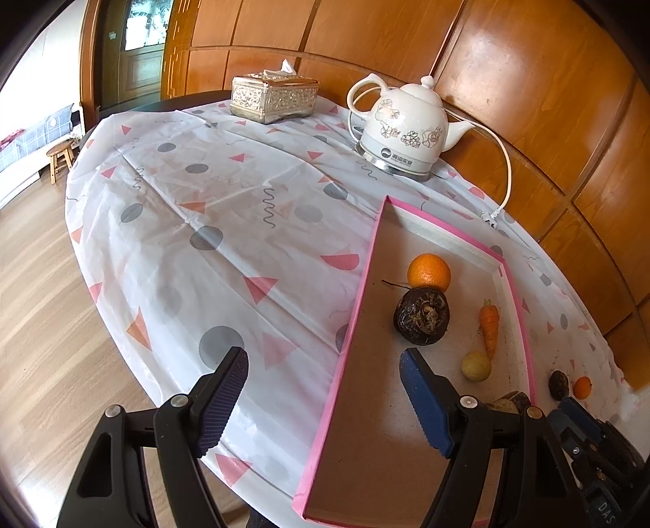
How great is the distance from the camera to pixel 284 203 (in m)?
0.253

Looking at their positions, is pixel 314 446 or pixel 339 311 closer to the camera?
pixel 314 446

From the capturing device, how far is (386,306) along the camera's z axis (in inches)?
7.80

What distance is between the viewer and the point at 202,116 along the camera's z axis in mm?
390

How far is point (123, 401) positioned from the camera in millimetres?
126

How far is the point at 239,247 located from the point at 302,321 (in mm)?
82

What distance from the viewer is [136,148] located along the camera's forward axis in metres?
0.267

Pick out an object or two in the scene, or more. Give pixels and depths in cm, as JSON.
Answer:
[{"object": "pink-edged cardboard tray", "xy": [354, 317], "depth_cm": 15.2}, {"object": "white kettle", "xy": [404, 132], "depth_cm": 32.8}, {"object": "tissue box", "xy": [274, 96], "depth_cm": 37.1}, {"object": "carrot", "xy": [490, 325], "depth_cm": 20.2}, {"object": "large dark round fruit", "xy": [421, 316], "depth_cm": 17.0}, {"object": "yellow-green fruit", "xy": [476, 366], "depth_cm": 16.2}]

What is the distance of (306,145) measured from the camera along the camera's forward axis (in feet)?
1.194

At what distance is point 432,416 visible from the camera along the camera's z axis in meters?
0.072

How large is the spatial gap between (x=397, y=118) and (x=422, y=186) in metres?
0.120

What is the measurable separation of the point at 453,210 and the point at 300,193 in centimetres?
22.8

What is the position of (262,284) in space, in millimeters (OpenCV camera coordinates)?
(-45, 2, 181)

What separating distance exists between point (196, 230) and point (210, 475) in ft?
0.638

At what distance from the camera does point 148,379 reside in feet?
0.452

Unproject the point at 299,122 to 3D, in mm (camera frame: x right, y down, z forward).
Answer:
(-49, -334, 442)

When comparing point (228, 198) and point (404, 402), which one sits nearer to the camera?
point (404, 402)

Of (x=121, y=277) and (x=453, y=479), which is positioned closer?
(x=453, y=479)
